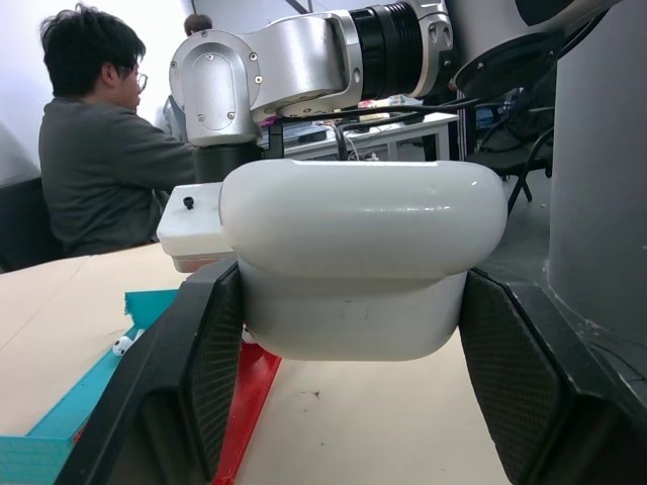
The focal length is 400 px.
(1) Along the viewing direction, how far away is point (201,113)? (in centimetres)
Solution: 24.4cm
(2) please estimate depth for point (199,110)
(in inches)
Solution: 9.6in
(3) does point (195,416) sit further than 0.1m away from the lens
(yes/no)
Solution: no
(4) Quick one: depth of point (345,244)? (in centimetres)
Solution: 7.2cm
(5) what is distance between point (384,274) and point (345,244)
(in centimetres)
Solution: 1.1cm
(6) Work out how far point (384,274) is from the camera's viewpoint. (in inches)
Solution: 3.0in
